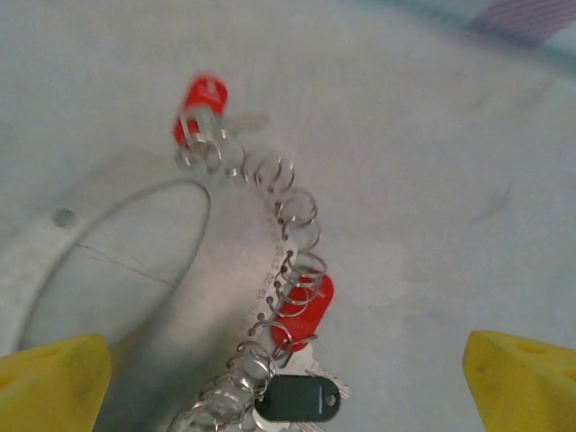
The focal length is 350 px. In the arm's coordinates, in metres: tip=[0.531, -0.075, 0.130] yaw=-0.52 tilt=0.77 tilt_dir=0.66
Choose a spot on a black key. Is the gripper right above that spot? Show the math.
Black key: at (294, 398)
Going straight down, the gripper lands at: (216, 328)
Gap right in the picture: about 0.043 m
Gap up in the picture: about -0.037 m
Picture right, in the arm's axes = (cos(yaw), sin(yaw)) = (cos(-0.52), sin(-0.52)) = (0.868, -0.497)
Picture up, in the arm's axes = (-sin(yaw), cos(yaw)) = (0.497, 0.868)
Move = gap right * picture right + gap up * picture up = 0.043 * (0.868, -0.497) + (-0.037) * (0.497, 0.868) = (0.019, -0.053) m
Target = tip + move = (0.531, -0.075) + (0.019, -0.053) = (0.550, -0.128) m
Length of the move = sqrt(0.019^2 + (-0.053)^2) = 0.056 m
Lined up (within 0.02 m)? 0.056 >= 0.02, so no
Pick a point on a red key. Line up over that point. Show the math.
Red key: at (302, 326)
Going straight down, the gripper lands at: (216, 328)
Gap right in the picture: about 0.048 m
Gap up in the picture: about 0.000 m
Picture right, in the arm's axes = (cos(yaw), sin(yaw)) = (cos(-0.52), sin(-0.52)) = (0.868, -0.497)
Picture up, in the arm's axes = (-sin(yaw), cos(yaw)) = (0.497, 0.868)
Move = gap right * picture right + gap up * picture up = 0.048 * (0.868, -0.497) + 0.000 * (0.497, 0.868) = (0.042, -0.024) m
Target = tip + move = (0.531, -0.075) + (0.042, -0.024) = (0.573, -0.099) m
Length of the move = sqrt(0.042^2 + (-0.024)^2) = 0.048 m
Already lined up (within 0.02 m)? 0.048 >= 0.02, so no
